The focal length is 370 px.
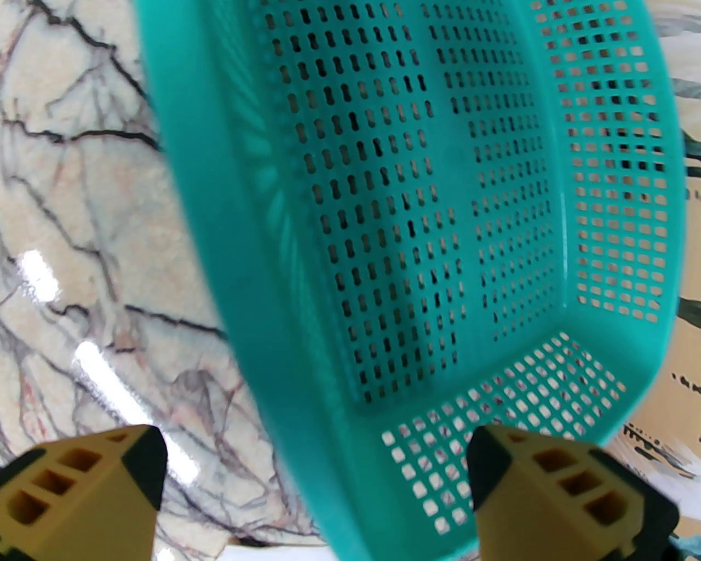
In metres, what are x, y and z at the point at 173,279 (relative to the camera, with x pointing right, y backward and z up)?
(-0.069, -0.165, -0.005)

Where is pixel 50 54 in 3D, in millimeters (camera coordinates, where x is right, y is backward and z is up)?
(-137, -117, 110)

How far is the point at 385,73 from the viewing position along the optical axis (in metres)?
0.162

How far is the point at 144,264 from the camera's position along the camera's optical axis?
160 millimetres

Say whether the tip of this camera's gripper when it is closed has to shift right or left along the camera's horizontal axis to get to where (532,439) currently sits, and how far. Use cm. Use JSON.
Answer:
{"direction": "right", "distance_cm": 5.9}

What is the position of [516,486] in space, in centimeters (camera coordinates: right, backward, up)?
(4.6, -6.3, -5.0)

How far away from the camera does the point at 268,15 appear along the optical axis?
0.466ft

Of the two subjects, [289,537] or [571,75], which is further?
[289,537]

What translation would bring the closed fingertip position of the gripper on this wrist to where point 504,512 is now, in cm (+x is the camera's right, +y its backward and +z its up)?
(5.1, 2.7, -1.4)

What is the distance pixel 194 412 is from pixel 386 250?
5.38 inches

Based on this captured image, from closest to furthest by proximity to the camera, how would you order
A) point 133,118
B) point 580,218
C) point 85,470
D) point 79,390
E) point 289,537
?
point 85,470
point 133,118
point 79,390
point 580,218
point 289,537

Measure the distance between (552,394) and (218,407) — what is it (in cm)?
20.4

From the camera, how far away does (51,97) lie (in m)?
0.125

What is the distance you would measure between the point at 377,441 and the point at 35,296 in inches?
8.04

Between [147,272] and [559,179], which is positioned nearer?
[147,272]

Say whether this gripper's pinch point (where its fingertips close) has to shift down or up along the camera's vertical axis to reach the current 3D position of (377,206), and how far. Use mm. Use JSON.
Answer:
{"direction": "up", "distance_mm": 77}

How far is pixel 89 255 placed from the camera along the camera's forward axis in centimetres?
15.1

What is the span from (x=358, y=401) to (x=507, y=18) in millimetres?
263

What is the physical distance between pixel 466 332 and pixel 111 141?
223 millimetres

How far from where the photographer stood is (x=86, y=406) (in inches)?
6.51

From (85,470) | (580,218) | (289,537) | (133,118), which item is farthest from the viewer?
(289,537)

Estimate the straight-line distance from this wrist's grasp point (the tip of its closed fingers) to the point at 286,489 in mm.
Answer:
162

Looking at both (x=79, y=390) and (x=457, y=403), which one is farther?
(x=457, y=403)

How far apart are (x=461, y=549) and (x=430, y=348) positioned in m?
0.122

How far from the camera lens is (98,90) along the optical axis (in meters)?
0.133

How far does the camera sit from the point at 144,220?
0.155 metres

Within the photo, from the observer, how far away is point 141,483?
2.90 inches
